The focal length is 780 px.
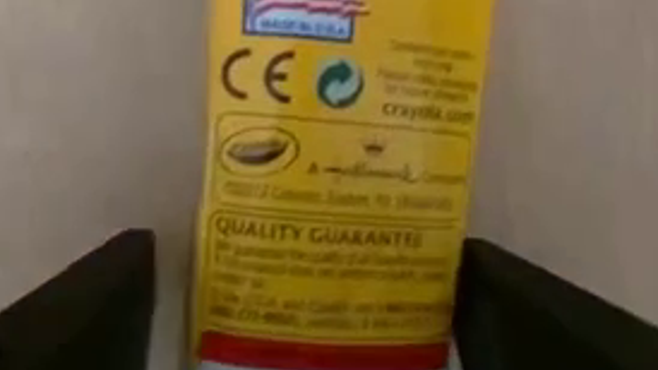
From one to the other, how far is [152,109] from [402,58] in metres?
0.036

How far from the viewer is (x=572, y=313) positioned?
0.085 metres

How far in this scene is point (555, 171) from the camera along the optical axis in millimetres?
112

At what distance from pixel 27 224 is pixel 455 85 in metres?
0.063

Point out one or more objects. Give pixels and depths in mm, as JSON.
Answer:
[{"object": "yellow pack", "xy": [347, 123], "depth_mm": 96}]

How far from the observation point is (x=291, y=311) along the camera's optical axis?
0.317 feet

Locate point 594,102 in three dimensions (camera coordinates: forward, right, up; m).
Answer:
(0.112, 0.036, 0.012)

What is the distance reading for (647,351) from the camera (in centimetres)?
7.7

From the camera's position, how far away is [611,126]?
11.2 centimetres

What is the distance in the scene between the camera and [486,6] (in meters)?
0.102

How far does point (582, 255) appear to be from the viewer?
0.373 feet

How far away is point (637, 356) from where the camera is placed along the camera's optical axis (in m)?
0.076

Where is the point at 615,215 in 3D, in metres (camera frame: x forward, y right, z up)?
(0.113, 0.039, -0.004)

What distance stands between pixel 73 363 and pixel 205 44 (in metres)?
0.054

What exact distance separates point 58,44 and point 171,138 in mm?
21
